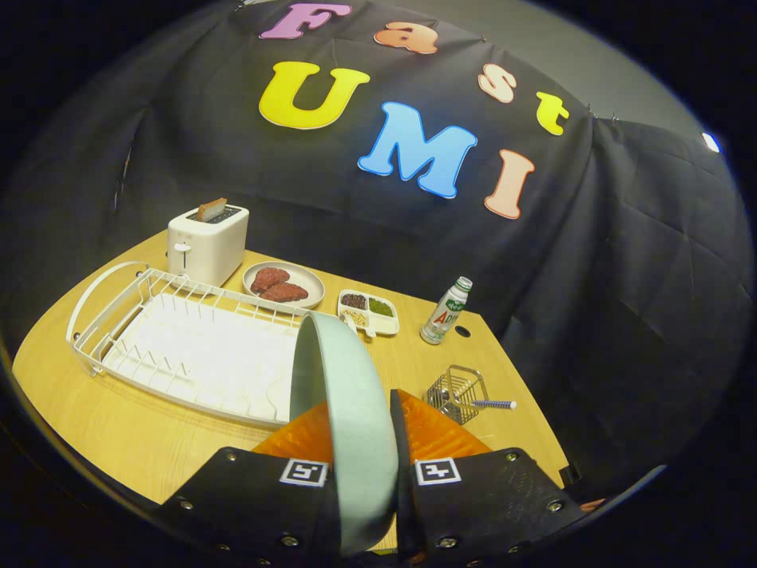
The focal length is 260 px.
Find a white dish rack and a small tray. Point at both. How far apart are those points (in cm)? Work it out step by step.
White dish rack: at (183, 337), depth ≈ 35.2 cm
Small tray: at (382, 325), depth ≈ 60.1 cm
Offset across the image ≈ 34.4 cm
Depth offset = 60.1 − 35.2 = 24.9 cm
Total distance = √(offset across the image² + depth offset²) = √(34.4² + 24.9²) = 42.5 cm
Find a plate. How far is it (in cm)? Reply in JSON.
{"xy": [303, 277], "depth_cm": 67.3}
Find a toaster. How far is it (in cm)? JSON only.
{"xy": [208, 229], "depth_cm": 40.3}
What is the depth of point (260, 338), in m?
0.435
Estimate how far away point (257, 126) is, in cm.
60.3
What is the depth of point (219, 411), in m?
0.248
